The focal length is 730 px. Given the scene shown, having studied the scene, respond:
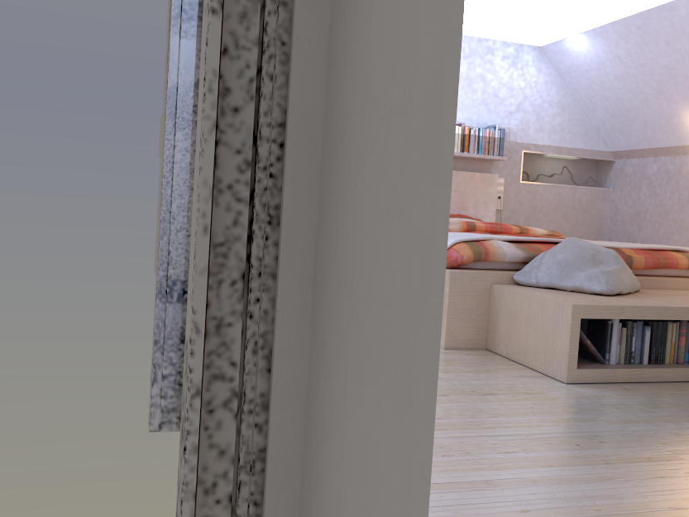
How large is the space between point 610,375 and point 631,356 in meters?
0.19

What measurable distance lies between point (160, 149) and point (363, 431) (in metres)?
5.39

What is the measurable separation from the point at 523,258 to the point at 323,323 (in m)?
2.64

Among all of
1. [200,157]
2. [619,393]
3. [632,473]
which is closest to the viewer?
[200,157]

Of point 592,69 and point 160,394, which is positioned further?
point 592,69

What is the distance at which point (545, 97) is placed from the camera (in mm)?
6750

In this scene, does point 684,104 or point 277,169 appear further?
point 684,104

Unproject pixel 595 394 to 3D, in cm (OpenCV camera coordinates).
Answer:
(91, 49, 263)

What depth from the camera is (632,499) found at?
5.44 ft

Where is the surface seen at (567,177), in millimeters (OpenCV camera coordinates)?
(2226, -808, 7235)

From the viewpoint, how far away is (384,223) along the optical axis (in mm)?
791

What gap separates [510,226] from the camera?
18.3 ft

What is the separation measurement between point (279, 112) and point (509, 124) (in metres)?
5.92

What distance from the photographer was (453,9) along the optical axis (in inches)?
25.5

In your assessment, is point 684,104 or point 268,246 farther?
point 684,104

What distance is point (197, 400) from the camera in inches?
39.8

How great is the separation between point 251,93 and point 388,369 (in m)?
0.49

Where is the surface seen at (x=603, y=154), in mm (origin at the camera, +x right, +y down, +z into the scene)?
(2496, -1005, 6984)

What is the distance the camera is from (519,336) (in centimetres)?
311

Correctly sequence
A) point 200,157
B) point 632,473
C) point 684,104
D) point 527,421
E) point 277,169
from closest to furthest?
1. point 200,157
2. point 277,169
3. point 632,473
4. point 527,421
5. point 684,104

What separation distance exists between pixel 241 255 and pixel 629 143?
6335 mm

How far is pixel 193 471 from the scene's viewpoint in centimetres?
102

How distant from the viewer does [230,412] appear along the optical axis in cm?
108
